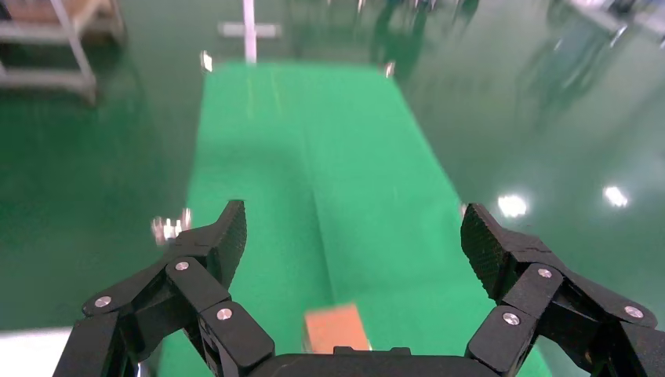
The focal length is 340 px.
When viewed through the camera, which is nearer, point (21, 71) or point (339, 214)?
point (339, 214)

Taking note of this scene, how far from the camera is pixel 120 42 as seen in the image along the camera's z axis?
2.671 meters

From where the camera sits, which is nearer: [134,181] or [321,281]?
[321,281]

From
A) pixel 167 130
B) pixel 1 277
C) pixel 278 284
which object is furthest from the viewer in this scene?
pixel 167 130

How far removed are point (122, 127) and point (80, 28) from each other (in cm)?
57.6

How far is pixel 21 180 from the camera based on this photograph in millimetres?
1712

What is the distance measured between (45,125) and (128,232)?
102.8 centimetres

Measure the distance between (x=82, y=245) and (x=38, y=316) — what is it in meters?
0.320

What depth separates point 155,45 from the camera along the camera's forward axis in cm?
268.7

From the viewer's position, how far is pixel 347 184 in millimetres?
803

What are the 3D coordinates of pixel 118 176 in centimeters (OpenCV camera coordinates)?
(-113.4, -8.4, 178.3)

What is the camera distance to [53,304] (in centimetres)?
133.6

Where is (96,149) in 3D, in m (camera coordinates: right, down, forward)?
(-1.328, -0.238, 1.891)

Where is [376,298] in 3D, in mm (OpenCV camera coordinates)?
(73, 184, 595)

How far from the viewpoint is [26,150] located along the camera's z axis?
72.72 inches

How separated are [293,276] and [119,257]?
1240mm

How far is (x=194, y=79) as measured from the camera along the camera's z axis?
2.407 meters

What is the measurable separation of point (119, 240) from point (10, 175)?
2.505 ft

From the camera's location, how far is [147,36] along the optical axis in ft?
9.077

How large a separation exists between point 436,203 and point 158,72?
7.843 feet

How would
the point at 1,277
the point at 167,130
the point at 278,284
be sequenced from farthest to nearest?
the point at 167,130, the point at 1,277, the point at 278,284

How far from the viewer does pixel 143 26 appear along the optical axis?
2.882 m

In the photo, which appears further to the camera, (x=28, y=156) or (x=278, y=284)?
(x=28, y=156)
